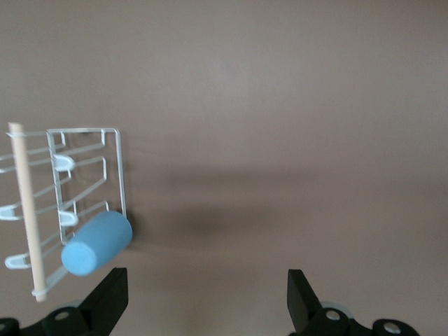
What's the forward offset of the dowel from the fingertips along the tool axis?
19.8 cm

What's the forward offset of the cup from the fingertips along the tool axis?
24.8 cm

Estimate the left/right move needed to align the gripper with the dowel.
25.8 cm left

